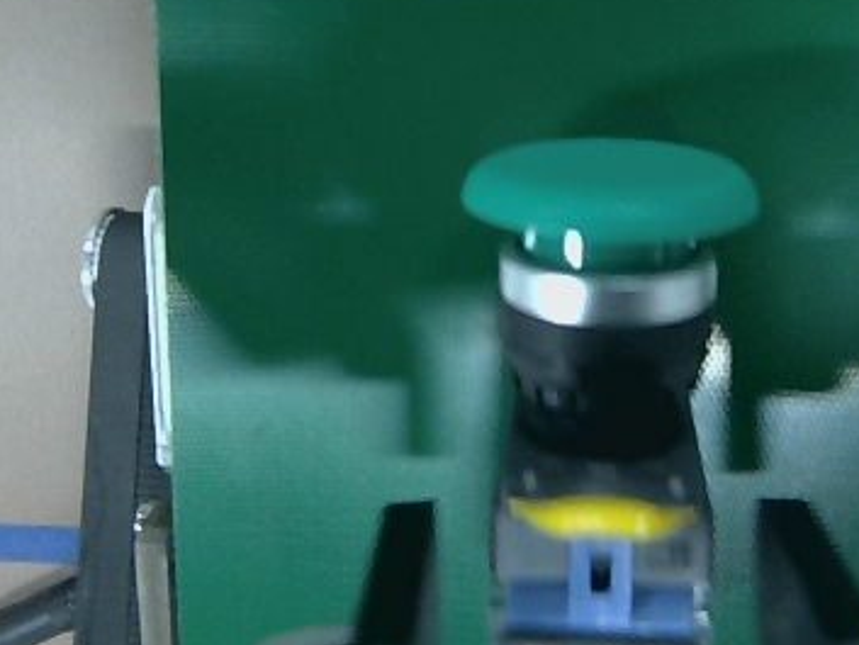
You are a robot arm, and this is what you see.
> What's the planar correction from the current tool axis to the green-capped button at (609, 205)? Measure in centimetres. Write numbers in words.
zero centimetres to the right, five centimetres up
